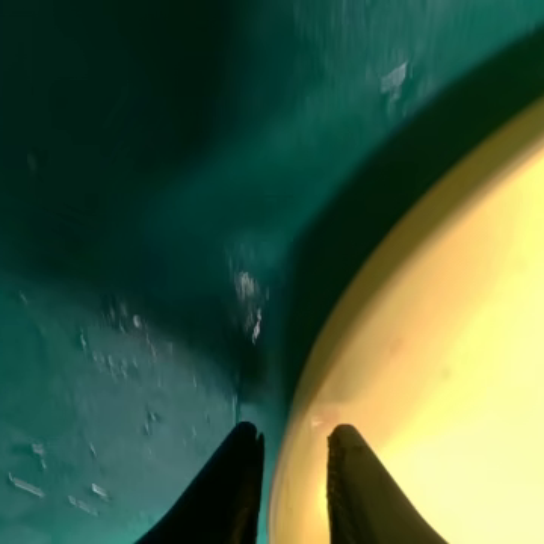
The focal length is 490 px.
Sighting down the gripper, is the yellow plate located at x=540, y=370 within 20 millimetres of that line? No
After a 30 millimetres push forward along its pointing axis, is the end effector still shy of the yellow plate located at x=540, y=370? No
